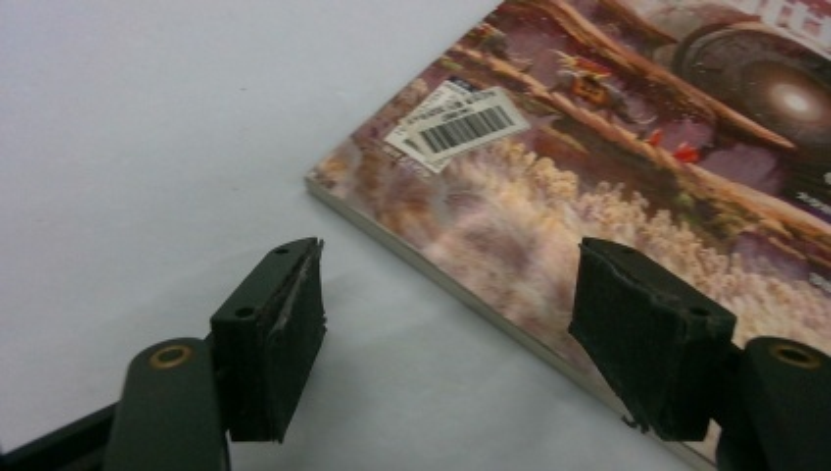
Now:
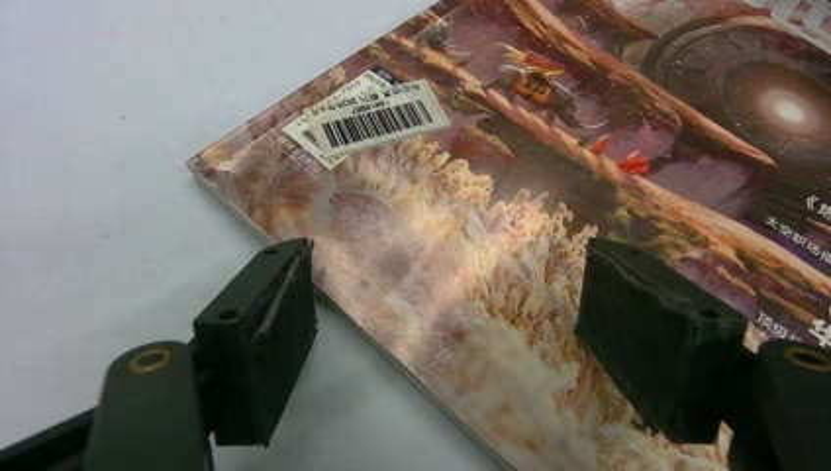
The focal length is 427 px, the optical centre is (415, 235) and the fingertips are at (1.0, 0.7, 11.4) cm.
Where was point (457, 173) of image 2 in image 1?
[545, 170]
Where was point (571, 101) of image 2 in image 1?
[622, 100]
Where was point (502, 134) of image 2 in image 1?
[573, 133]
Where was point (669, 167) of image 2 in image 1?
[713, 155]
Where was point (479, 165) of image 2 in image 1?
[561, 162]
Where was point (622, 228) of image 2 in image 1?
[688, 210]
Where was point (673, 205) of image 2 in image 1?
[723, 187]
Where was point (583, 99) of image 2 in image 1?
[631, 98]
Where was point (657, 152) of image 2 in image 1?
[701, 142]
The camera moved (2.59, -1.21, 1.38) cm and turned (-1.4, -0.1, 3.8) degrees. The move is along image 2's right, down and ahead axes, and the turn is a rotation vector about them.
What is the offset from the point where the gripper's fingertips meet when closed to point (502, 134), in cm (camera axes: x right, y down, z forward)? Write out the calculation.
In image 1: (573, 133)
Lens distortion: small
Without the rotation = (573, 133) rotated by (1.4, 0.1, -3.8) degrees = (567, 111)
Shift in x = 567 - 502 = 65 px
Pixels from centre = 567 - 415 = 152 px
Depth = (focal length * move right - pixels from centre * move ahead) / shift = (427 * 2.59 - 152 * 1.38) / 65 = (1105.93 - 209.76) / 65 = 896.17 / 65 = 13.8 cm
Right of the camera = (x - centre x) * depth / focal length = (502 - 415) * 13.8 / 427 = 2.8 cm
Down from the camera = (y - centre y) * depth / focal length = (134 - 235) * 13.8 / 427 = -3.3 cm
Offset = (right, down, depth) - fingertips = (2.8, -3.3, 13.8) - (1.0, 0.7, 11.4) = (1.8, -4.0, 2.4) cm
Would closing now pinch that exact spot? no
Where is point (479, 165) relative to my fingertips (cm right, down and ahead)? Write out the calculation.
In image 1: (561, 162)
Lens distortion: small
Without the rotation = (561, 162) rotated by (1.4, 0.1, -3.8) degrees = (557, 142)
Shift in x = 557 - 479 = 78 px
Pixels from centre = 557 - 415 = 142 px
Depth = (focal length * move right - pixels from centre * move ahead) / shift = (427 * 2.59 - 142 * 1.38) / 78 = (1105.93 - 195.96) / 78 = 909.97 / 78 = 11.7 cm
Right of the camera = (x - centre x) * depth / focal length = (479 - 415) * 11.7 / 427 = 1.8 cm
Down from the camera = (y - centre y) * depth / focal length = (165 - 235) * 11.7 / 427 = -1.9 cm
Offset = (right, down, depth) - fingertips = (1.8, -1.9, 11.7) - (1.0, 0.7, 11.4) = (0.8, -2.6, 0.3) cm
Would closing now pinch that exact spot? no
